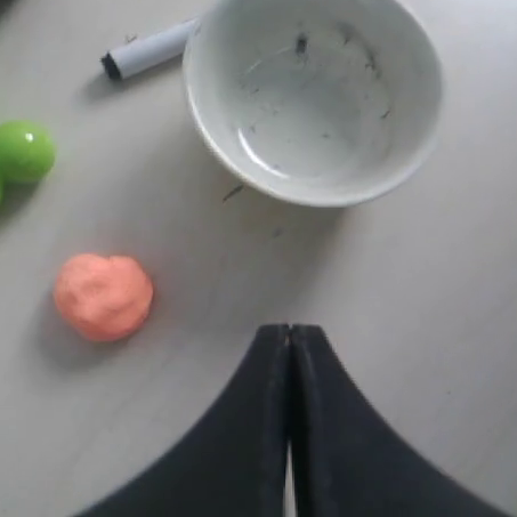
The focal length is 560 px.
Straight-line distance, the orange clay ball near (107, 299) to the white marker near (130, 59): 13 centimetres.
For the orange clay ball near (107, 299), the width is 4 centimetres.
